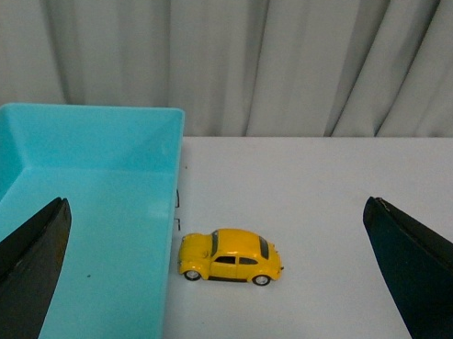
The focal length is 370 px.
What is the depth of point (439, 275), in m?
0.075
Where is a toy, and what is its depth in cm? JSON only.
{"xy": [231, 255], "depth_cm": 36.0}
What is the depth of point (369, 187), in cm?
50.5
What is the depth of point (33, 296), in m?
0.080
